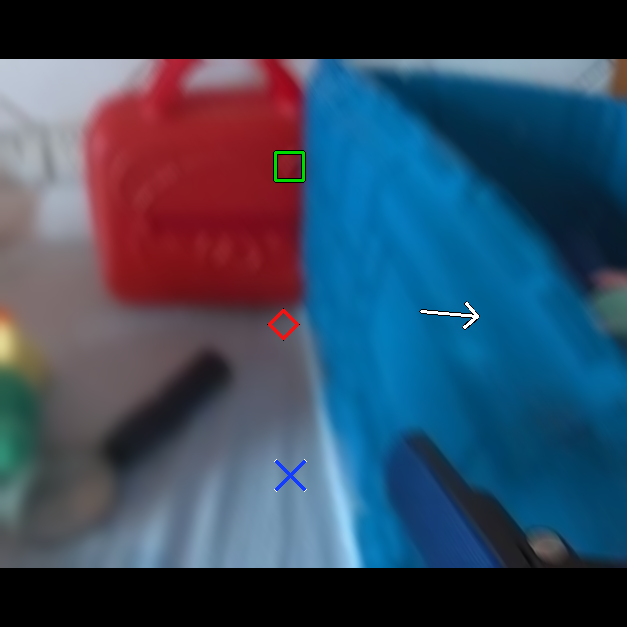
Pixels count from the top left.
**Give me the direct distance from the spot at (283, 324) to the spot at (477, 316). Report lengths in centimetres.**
The spot at (283, 324) and the spot at (477, 316) sit about 39.6 centimeters from each other.

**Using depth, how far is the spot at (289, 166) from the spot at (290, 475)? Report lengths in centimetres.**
The distance separating the spot at (289, 166) and the spot at (290, 475) is roughly 27.3 centimeters.

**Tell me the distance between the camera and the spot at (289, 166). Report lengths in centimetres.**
By my estimate, the spot at (289, 166) is 45.9 centimeters from the camera.

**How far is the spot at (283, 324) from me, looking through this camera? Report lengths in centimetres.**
The spot at (283, 324) has a depth from the camera of 56.5 centimeters.

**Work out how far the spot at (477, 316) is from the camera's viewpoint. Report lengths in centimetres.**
The depth of the spot at (477, 316) is 18.0 centimeters.

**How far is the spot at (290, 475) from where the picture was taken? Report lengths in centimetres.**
The range from the camera to the spot at (290, 475) is 42.5 centimeters.

